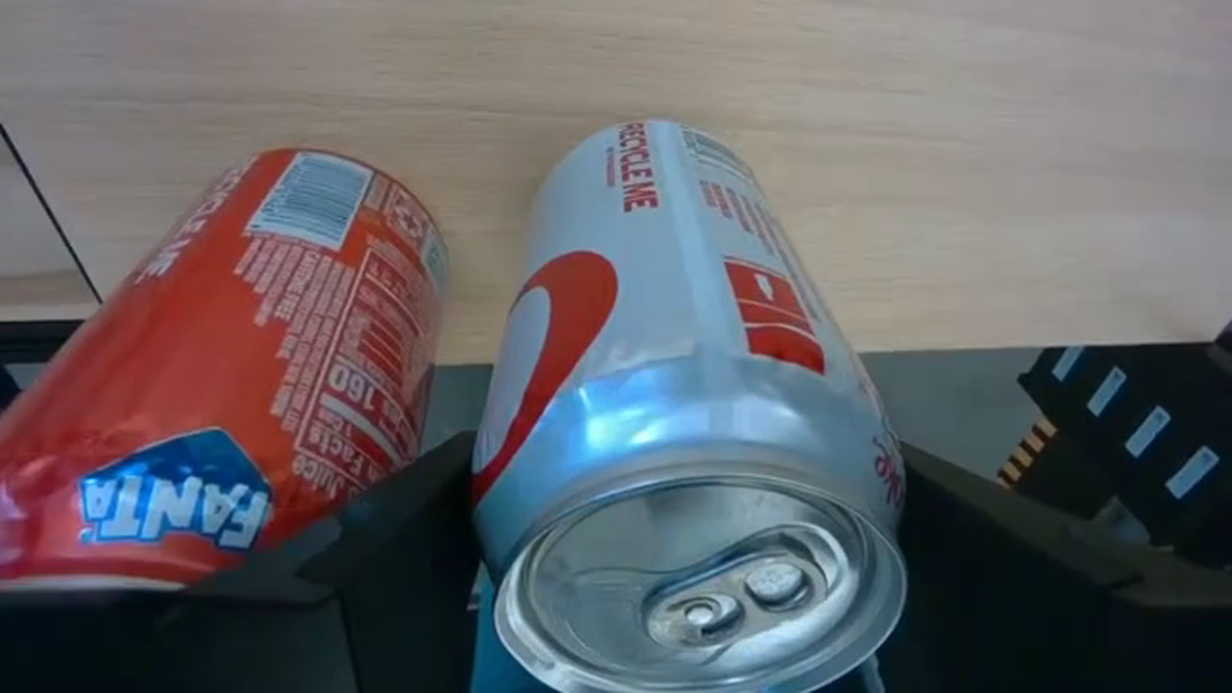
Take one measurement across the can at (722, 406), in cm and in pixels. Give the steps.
Physical size ≈ 5.7 cm
Endpoints: (487, 406), (878, 406)
Size in the image = 878 - 487 = 391 px
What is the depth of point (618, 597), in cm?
9.0
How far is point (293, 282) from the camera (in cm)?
11.6
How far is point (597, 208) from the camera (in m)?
0.118
